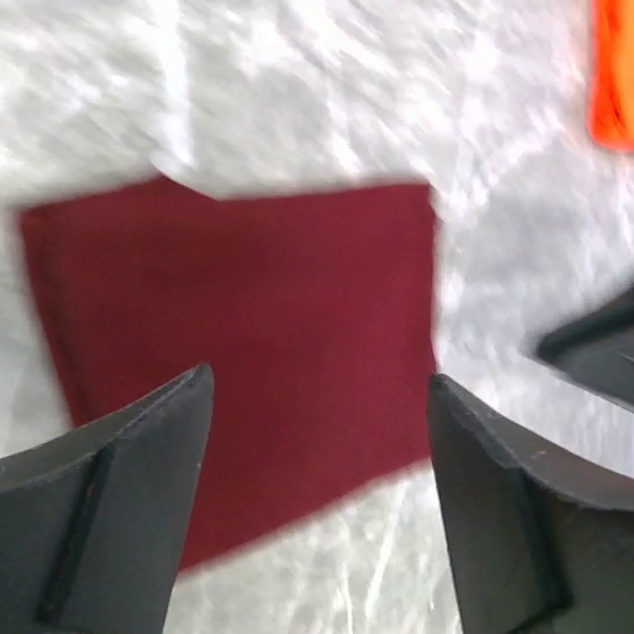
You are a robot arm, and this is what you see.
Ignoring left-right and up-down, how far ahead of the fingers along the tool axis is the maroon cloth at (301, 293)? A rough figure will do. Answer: Roughly 13 cm.
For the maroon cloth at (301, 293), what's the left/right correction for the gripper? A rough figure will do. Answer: Left by 2 cm.
